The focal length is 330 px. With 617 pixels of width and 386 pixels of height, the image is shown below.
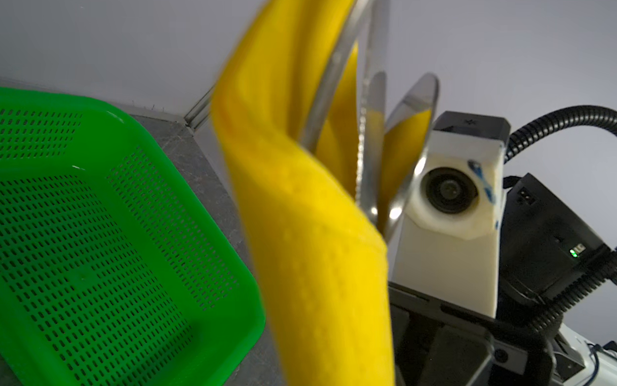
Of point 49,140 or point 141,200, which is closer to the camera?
point 49,140

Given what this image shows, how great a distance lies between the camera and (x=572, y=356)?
25.6 centimetres

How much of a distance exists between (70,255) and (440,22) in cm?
72.8

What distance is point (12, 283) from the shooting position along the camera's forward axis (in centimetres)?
37.6

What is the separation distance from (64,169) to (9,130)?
98 millimetres

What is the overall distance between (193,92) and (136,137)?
0.33m

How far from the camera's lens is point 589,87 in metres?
0.58

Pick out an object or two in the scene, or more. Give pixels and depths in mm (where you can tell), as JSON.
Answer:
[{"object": "napkin", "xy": [319, 265]}, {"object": "green perforated basket", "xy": [75, 254], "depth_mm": 440}]

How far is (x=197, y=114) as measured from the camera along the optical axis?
861 mm

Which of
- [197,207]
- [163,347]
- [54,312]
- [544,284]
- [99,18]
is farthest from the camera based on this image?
[99,18]

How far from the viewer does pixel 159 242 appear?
1.702 feet

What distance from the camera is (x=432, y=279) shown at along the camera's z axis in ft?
0.47

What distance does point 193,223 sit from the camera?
50.8 centimetres

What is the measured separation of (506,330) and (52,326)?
43.2 centimetres

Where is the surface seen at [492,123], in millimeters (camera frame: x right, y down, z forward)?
(71, -25, 121)

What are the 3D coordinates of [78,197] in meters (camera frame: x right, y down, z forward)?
(-0.307, 0.006, 0.491)

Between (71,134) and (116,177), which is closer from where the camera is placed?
(71,134)

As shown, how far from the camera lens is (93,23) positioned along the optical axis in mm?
549
